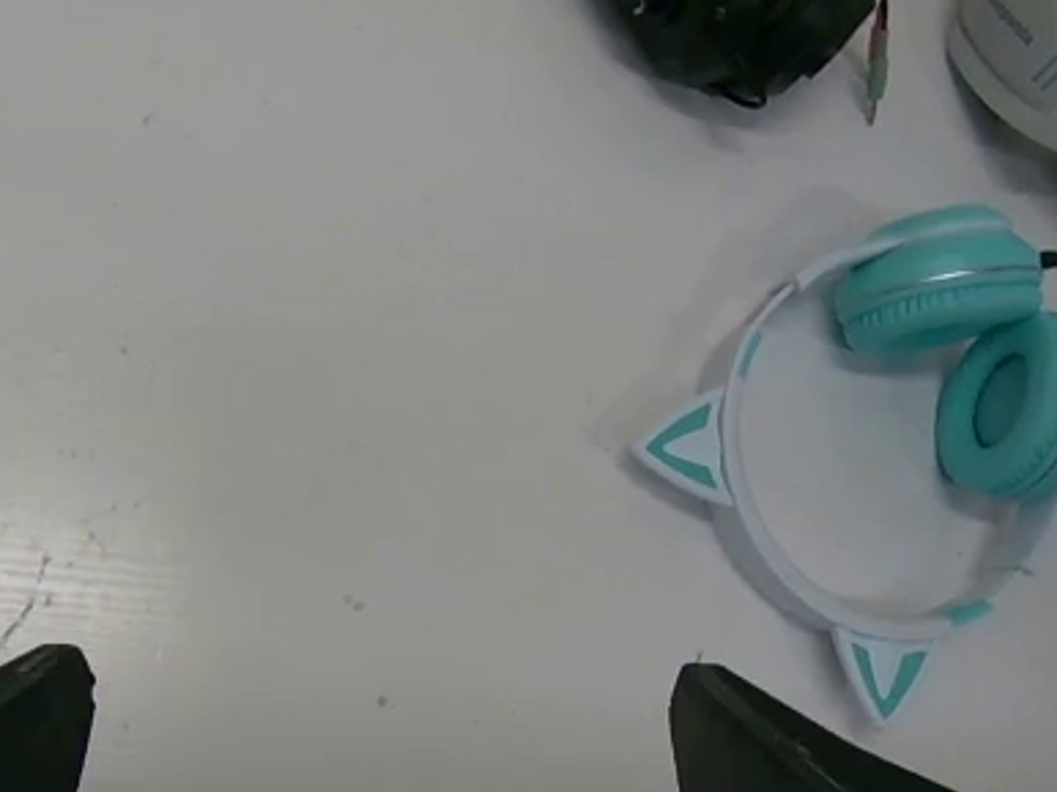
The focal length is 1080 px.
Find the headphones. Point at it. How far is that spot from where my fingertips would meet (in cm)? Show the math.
Where the fingertips would meet: pixel (375, 676), depth ≈ 14.9 cm
Headphones: pixel (1036, 401), depth ≈ 47.4 cm
Forward = object depth - fingertip depth = 47.4 - 14.9 = 32.5 cm
Right of the fingertips ≈ 28.0 cm
Down from the fingertips ≈ -8.5 cm
Total distance = sqrt(forward^2 + right^2 + down^2) = sqrt(32.5^2 + 28.0^2 + (-8.5)^2) = 43.7 cm
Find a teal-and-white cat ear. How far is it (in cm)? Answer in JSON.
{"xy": [683, 450], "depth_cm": 46.0}
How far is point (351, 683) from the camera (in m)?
0.42
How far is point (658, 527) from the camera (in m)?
0.48
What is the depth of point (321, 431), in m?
0.43
